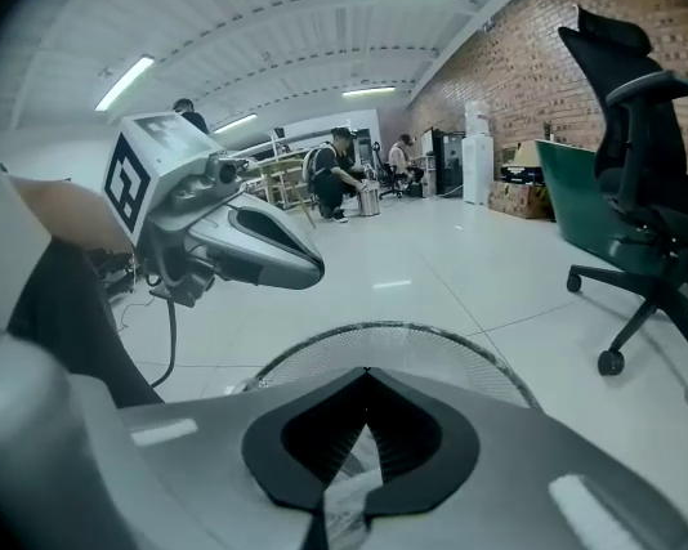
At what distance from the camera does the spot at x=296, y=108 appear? 4.026 metres
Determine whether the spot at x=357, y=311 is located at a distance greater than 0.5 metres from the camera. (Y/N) Y
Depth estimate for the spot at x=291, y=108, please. 4.011 metres
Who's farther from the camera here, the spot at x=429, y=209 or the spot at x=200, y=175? the spot at x=429, y=209
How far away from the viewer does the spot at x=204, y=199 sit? 0.134 metres
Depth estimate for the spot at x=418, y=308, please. 0.606 metres
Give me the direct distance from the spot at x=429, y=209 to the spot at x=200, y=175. 2.335 metres
